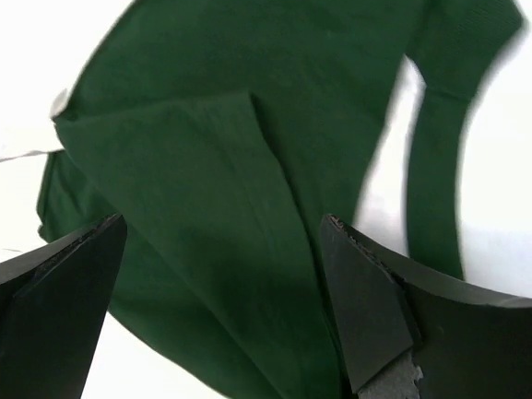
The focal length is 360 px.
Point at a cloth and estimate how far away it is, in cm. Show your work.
Location: (221, 122)
Opposite edges: (65, 108), (453, 200)
Size in pixels = √((453 - 65)² + (200 - 108)²) = 399 px
True size ≈ 25.1 cm
Distance = focal length · true size / size in pixels = 360 · 25.1 / 399 = 22.6 cm
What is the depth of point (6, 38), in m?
0.281
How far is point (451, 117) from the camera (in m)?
0.180
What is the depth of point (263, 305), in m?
0.214
